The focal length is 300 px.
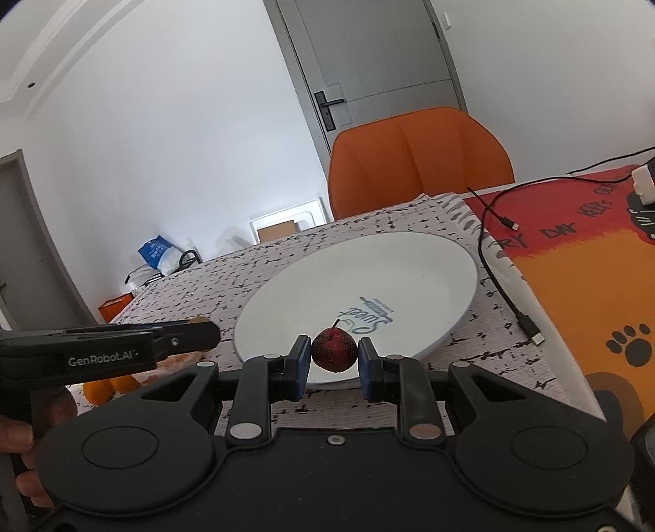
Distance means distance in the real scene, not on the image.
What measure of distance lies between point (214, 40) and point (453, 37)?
1342 mm

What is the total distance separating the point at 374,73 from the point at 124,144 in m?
1.702

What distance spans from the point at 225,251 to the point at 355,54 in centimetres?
136.1

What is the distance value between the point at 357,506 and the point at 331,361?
0.283ft

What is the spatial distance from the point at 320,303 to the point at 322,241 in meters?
0.183

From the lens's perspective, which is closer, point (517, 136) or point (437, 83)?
point (517, 136)

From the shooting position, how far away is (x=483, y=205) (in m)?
0.390

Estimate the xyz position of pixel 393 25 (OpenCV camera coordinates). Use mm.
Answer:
(310, -1330, 1246)

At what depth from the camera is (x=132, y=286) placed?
1850 mm

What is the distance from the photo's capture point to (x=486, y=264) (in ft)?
0.853

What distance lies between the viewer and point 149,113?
60.15 inches

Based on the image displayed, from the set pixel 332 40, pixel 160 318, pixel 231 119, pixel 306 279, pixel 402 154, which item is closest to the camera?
pixel 306 279

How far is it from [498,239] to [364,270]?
16.3 centimetres

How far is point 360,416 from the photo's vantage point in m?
0.177

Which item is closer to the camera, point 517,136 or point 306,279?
point 306,279

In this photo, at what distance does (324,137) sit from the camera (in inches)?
61.76

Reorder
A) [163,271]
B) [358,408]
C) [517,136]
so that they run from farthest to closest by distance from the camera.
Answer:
[163,271] > [517,136] > [358,408]

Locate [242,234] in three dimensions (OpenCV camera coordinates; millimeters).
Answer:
(-600, -230, 1880)

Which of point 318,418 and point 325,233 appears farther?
point 325,233

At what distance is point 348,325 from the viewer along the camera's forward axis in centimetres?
26.0

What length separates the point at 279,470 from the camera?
0.046 metres

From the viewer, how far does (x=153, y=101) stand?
149.0 cm

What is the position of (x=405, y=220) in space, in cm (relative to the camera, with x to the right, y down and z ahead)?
(9.9, -7.2, 42.9)
